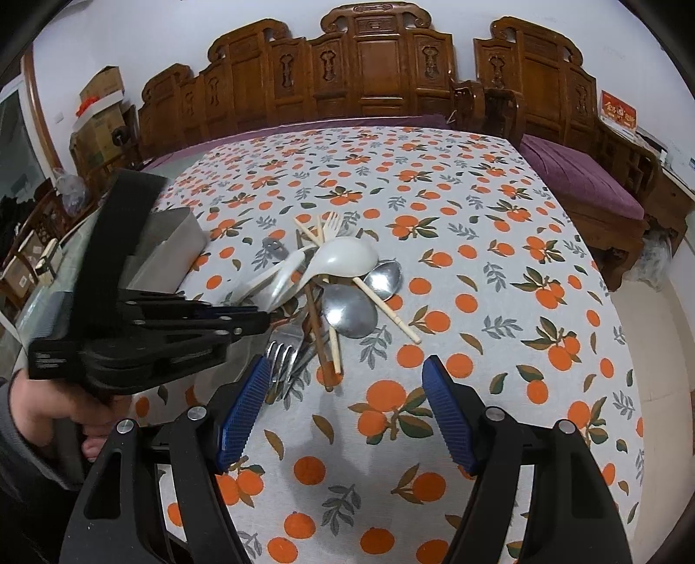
I'm checking: the point at x=442, y=473 further than 0.3m from the camera? Answer: no
From this vantage point, how far off is the point at x=374, y=269, in m? Answer: 0.245m from the camera.
How far does the point at x=386, y=180 lie from the point of view of this shot, in m? Answer: The camera is 0.375m from the point at x=386, y=180.
Quick one: the point at x=328, y=323 nearer the lens than the point at x=454, y=161? Answer: yes
How far from the camera would you say the point at x=550, y=422 is, in m? Answer: I'd say 0.139m.
Depth estimate for the point at x=380, y=447, please. In m, please. Answer: Estimated at 0.154m.
